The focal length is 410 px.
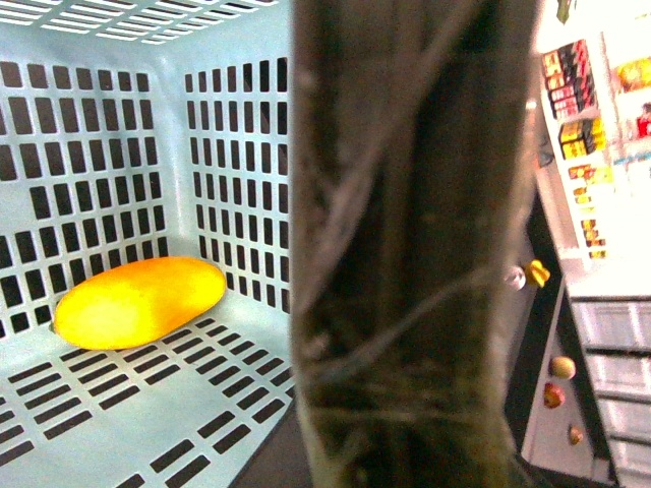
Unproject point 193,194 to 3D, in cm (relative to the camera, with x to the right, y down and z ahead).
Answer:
(-10.7, -4.5, 33.1)

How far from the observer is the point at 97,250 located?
0.30 metres

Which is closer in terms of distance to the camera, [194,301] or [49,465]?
[49,465]

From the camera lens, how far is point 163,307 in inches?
12.12

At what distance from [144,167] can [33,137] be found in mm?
76

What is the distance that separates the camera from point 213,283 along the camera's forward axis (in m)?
0.34

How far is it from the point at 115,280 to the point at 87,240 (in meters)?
0.04

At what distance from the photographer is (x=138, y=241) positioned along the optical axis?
32.4 cm

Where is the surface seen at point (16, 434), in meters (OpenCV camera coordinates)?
(-0.175, 0.105, 0.229)

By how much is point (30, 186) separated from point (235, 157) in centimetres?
13.4

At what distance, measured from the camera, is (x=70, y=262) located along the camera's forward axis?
0.29 metres

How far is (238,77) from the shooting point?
0.28 meters

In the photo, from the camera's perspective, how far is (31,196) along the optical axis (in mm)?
262

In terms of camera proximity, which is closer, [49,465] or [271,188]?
[49,465]

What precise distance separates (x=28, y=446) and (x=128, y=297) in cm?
10.6

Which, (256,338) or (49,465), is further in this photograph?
(256,338)

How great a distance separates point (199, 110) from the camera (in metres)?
0.30

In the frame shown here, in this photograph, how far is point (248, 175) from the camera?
0.984 feet

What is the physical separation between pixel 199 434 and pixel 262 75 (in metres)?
0.23

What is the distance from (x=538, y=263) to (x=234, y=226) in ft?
3.53

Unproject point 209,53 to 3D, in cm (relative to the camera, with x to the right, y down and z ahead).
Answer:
(-8.0, -13.6, 27.9)
